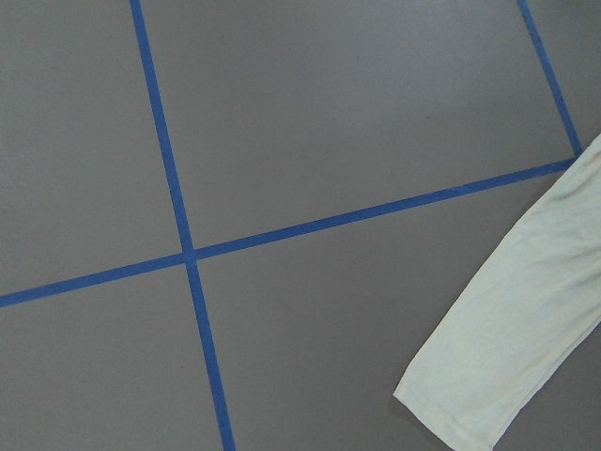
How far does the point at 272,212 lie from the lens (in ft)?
1.340

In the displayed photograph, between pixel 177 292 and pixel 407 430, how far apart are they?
0.775 ft

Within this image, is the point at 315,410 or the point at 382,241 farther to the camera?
the point at 382,241

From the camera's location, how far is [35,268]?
383 millimetres

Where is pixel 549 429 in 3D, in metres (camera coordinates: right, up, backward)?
(0.224, -0.182, -0.391)

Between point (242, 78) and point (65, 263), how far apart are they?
0.781 feet

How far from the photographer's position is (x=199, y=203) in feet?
1.327

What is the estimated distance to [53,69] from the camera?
0.417 metres

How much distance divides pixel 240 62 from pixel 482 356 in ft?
1.184

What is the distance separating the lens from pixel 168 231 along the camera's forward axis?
398mm

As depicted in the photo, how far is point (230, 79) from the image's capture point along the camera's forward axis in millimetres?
429

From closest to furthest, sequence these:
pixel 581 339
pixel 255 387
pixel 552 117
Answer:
pixel 255 387
pixel 581 339
pixel 552 117

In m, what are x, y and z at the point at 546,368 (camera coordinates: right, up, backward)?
(0.224, -0.129, -0.399)

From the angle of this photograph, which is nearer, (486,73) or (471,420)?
(471,420)

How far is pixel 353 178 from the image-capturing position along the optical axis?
420 mm

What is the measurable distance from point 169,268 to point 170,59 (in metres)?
0.204

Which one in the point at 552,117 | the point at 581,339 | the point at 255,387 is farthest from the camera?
the point at 552,117

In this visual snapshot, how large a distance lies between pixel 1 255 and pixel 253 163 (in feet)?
0.775

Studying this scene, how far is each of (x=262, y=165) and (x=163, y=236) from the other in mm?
112

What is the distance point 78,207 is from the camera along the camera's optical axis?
39.6 centimetres

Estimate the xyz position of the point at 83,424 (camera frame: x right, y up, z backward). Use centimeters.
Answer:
(-18.2, -16.4, -36.4)

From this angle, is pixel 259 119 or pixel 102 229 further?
pixel 259 119

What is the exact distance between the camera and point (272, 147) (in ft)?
1.377
